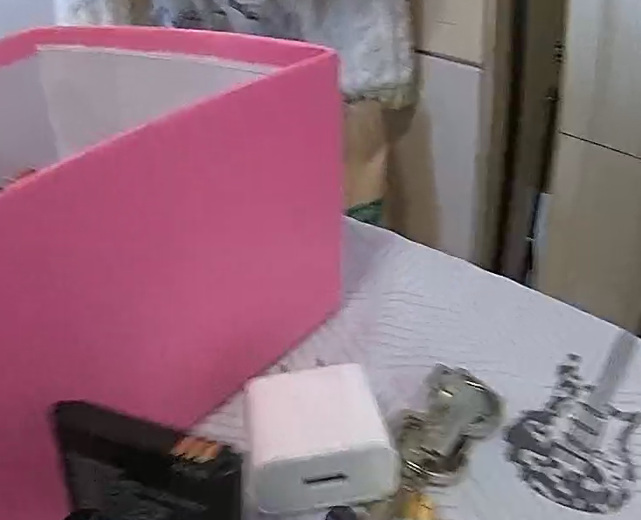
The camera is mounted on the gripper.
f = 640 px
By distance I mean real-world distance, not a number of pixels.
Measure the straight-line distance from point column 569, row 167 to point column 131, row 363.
83.0 centimeters.
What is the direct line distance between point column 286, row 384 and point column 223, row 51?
13.6 centimeters.
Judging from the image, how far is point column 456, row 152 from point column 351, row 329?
92.9 centimeters.
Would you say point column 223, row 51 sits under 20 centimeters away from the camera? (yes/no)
No.
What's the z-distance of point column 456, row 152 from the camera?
113.4 centimeters.
